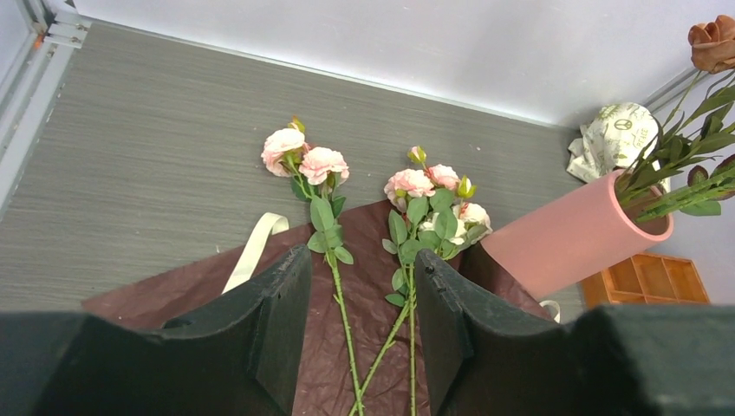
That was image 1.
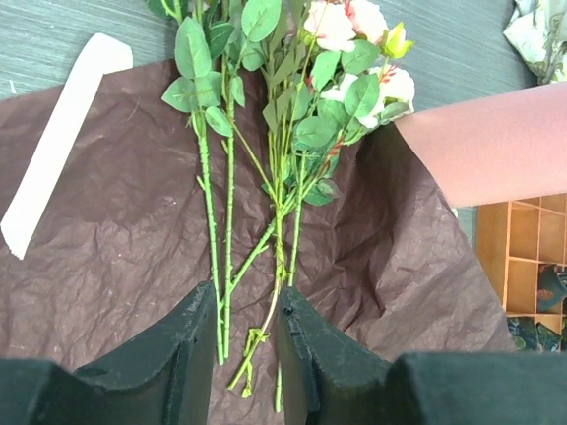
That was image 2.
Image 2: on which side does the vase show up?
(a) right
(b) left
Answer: (a)
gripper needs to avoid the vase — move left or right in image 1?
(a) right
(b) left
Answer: (b)
